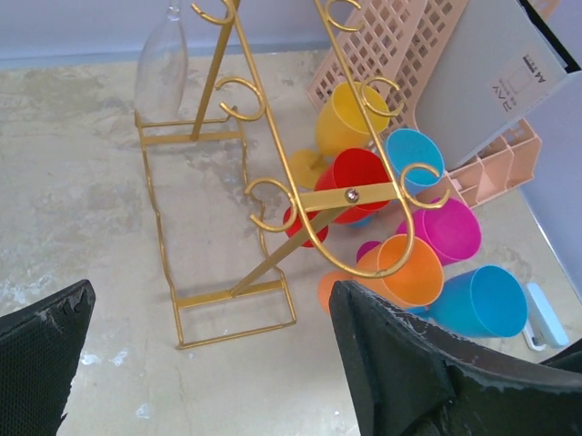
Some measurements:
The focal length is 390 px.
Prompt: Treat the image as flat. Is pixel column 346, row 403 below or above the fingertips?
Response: below

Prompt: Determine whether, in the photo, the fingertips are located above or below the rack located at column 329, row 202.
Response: below

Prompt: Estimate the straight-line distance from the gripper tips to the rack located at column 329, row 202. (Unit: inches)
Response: 4.5 inches

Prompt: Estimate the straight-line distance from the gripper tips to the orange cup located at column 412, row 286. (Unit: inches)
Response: 15.5 inches

